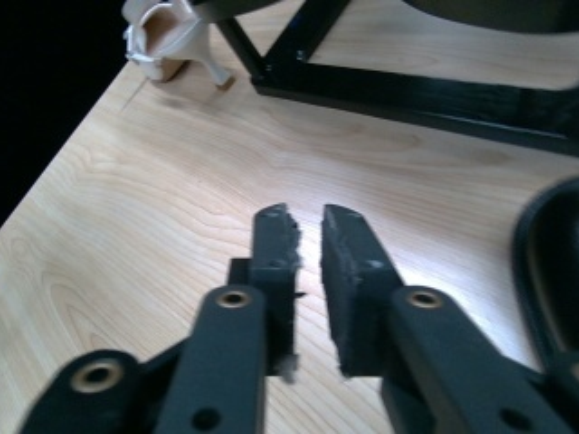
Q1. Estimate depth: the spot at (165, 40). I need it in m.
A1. 0.346m

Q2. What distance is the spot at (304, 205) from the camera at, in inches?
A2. 10.2in

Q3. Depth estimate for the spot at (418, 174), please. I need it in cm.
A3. 23.0cm

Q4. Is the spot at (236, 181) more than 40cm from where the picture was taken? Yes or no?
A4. no

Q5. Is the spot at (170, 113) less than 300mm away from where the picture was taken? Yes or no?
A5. no

